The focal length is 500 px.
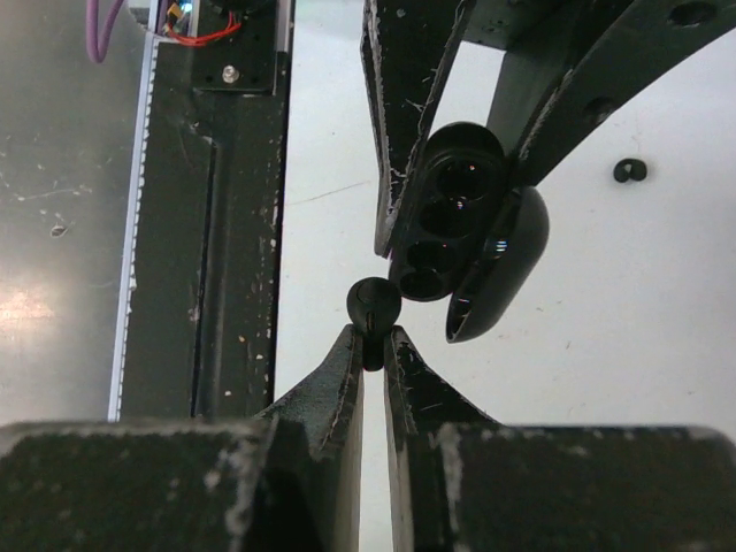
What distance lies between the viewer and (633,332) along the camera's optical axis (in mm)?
408

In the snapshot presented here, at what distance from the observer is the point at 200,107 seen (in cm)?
43.6

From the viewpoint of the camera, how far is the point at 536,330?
1.346ft

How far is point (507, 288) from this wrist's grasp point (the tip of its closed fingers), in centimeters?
4.1

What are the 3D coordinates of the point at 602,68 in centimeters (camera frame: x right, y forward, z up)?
(5.2, 10.8, 4.6)

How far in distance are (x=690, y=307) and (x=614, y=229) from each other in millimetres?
91

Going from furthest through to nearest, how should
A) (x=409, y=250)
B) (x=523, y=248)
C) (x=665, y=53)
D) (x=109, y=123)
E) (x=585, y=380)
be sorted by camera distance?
(x=109, y=123), (x=585, y=380), (x=409, y=250), (x=523, y=248), (x=665, y=53)

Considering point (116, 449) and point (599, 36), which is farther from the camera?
point (599, 36)

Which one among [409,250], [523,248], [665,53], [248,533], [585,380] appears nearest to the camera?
[248,533]

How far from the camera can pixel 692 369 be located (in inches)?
15.88

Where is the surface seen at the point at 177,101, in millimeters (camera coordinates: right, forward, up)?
(-168, 437, 153)

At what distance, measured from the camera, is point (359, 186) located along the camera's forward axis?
0.430 meters

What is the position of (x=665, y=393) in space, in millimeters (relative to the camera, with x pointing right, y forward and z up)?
(246, 401, -97)

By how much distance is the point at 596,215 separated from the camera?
42.2cm

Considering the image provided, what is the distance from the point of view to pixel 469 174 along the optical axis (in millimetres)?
137

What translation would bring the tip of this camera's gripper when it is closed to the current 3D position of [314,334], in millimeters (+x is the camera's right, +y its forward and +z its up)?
(-47, 264, -31)

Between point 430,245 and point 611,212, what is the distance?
0.331 m

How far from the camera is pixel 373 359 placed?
13.6cm

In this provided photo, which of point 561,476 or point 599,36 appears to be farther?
point 599,36

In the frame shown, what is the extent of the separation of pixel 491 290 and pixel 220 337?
0.316 m

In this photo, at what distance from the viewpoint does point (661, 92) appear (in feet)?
1.430

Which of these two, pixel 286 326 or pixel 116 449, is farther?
pixel 286 326

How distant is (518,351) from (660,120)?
24.4cm

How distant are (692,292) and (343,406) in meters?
0.431

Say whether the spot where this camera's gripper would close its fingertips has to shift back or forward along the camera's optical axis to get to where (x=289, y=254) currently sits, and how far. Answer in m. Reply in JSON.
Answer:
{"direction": "forward", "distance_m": 0.273}

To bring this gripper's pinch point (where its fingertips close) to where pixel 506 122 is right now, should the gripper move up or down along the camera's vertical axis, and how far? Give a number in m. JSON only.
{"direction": "up", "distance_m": 0.064}
